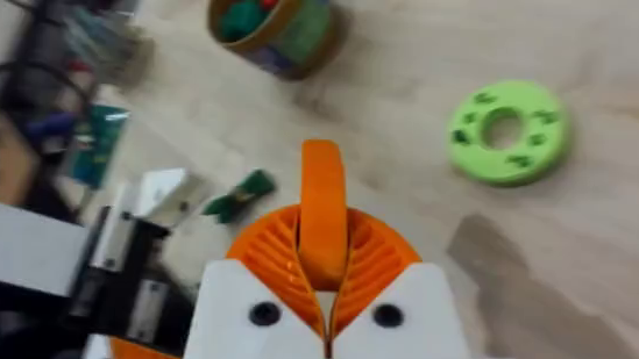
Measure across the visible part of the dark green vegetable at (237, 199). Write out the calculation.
Real span ≈ 8.6 cm
Edge pixels: (214, 216), (270, 176)
Span in pixels = √((270 − 214)² + (216 − 176)²) = 69 px
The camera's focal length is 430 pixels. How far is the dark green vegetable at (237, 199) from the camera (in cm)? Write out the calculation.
Depth = focal length × real span ÷ span in pixels = 430 × 8.6 ÷ 69 = 53.6 cm
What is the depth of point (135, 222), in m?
0.357
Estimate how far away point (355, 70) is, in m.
0.487
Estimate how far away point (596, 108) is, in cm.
32.3
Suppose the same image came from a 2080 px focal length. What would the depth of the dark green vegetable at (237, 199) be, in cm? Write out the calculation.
Depth = focal length × real span ÷ span in pixels = 2080 × 8.6 ÷ 69 = 259.2 cm
